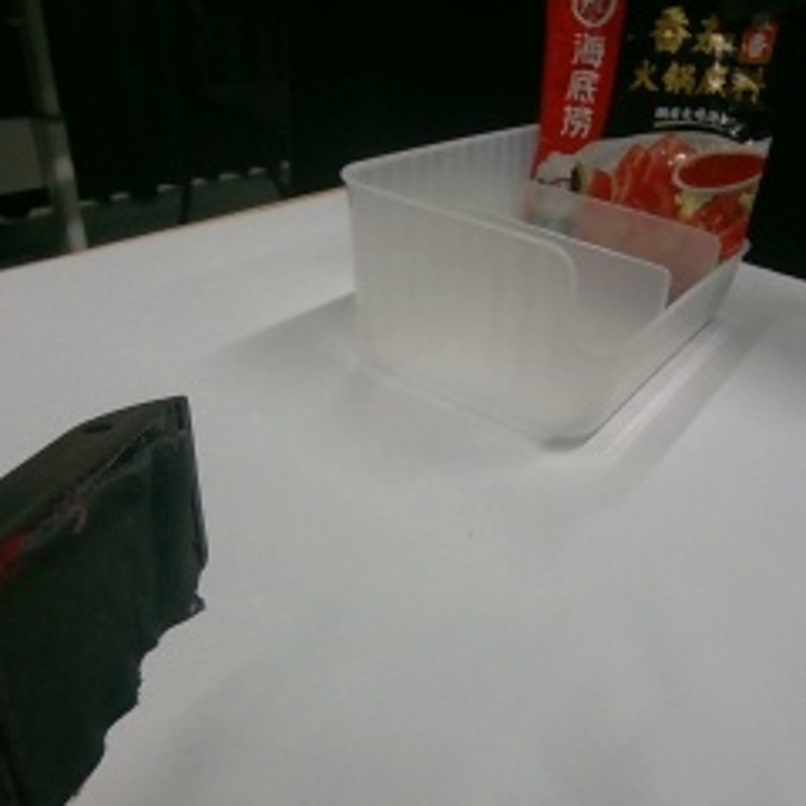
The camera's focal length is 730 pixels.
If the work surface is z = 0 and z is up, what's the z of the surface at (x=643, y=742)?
0.0 centimeters

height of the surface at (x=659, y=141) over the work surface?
9.9 centimeters

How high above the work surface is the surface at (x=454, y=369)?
2.0 centimeters

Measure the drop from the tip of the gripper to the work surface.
11.9 centimeters

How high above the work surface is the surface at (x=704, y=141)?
10.3 centimeters

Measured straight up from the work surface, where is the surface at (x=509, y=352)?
4.0 centimeters

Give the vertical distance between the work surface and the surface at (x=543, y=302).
6.8 centimeters

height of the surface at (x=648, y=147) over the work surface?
9.5 centimeters

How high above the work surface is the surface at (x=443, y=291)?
5.7 centimeters

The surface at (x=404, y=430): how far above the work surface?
0.0 centimeters

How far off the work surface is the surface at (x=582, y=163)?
7.7 centimeters

